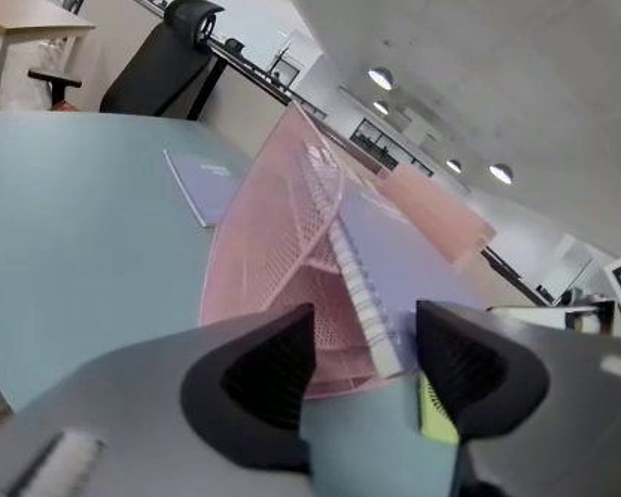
### Let me know the depth of the surface at (x=404, y=115). Reply in plain English.
About 5.3 meters from the camera.

### What depth would a depth sensor at the camera report for the surface at (x=483, y=84)? Reply in plain English.
Looks like 2.3 meters.

### How far does the camera sit from the surface at (x=384, y=42)? Reply in plain English.
3.0 meters.

### Who is nearer to the camera, the surface at (x=270, y=63) or the surface at (x=393, y=155)? Reply in plain English.
The surface at (x=270, y=63) is closer to the camera.

### Depth to the surface at (x=426, y=58), please. Reply in plain English.
Close to 2.7 meters.

### I'd like the distance from the camera to the surface at (x=236, y=42). Reply in plain English.
Around 2.4 meters.

### In the actual world, the surface at (x=236, y=42) is how far from the surface at (x=483, y=84)? Reply in plain English.
Around 4.0 meters.

